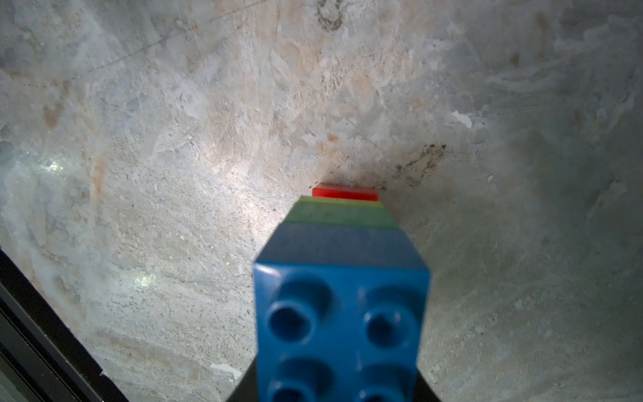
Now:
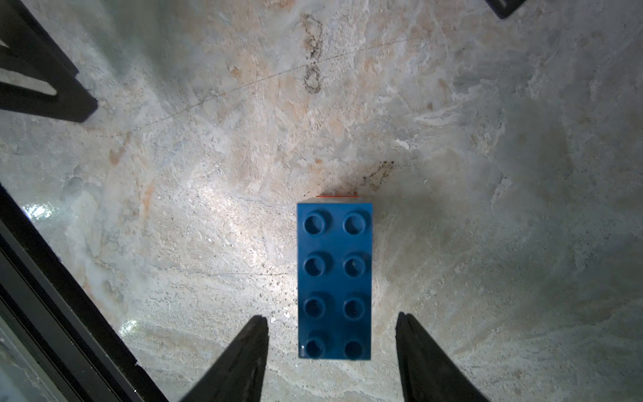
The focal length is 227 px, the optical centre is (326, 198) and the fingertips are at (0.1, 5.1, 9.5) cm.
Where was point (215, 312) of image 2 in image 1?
[191, 326]
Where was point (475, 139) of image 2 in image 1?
[581, 117]
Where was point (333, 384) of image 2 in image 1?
out of view
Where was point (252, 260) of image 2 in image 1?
[238, 268]
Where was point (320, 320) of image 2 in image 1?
out of view
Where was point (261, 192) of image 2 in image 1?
[249, 178]
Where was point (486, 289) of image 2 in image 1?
[555, 333]
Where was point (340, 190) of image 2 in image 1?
[361, 182]
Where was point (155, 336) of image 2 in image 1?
[121, 345]
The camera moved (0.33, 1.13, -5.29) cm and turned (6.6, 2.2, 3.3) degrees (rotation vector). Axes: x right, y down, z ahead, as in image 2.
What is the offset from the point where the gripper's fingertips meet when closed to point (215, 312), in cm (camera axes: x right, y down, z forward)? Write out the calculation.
In image 1: (191, 326)
Lens distortion: small
Without the rotation = (191, 326) rotated by (-6.6, -2.2, -3.3) degrees = (177, 376)
Disparity in y = 376 − 312 = 64 px
Pixels from centre = 376 − 198 = 178 px
Depth = (focal length × move down − pixels from centre × move ahead) ÷ disparity = (227 × 1.13 − 178 × (-5.29)) ÷ 64 = (256.51 − (-941.62)) ÷ 64 = 1198.13 ÷ 64 = 18.7 cm
Right of the camera ≈ -9.3 cm
Down from the camera ≈ 8.8 cm
Offset = (right, down, depth) − fingertips = (-9.3, 8.8, 18.7) − (0.1, 5.1, 9.5) = (-9.4, 3.7, 9.2) cm
Would the fingertips close on that exact spot? no
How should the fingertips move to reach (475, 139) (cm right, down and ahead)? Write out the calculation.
In image 1: (581, 117)
Lens distortion: small
Without the rotation = (581, 117) rotated by (-6.6, -2.2, -3.3) degrees = (550, 135)
Disparity in x = 550 − 475 = 75 px
Pixels from centre = 550 − 326 = 224 px
Depth = (focal length × move right − pixels from centre × move ahead) ÷ disparity = (227 × 0.33 − 224 × (-5.29)) ÷ 75 = (74.91 − (-1184.96)) ÷ 75 = 1259.87 ÷ 75 = 16.8 cm
Right of the camera ≈ 11.1 cm
Down from the camera ≈ -4.1 cm
Offset = (right, down, depth) − fingertips = (11.1, -4.1, 16.8) − (0.1, 5.1, 9.5) = (11.0, -9.2, 7.3) cm
Would the fingertips close on that exact spot? no
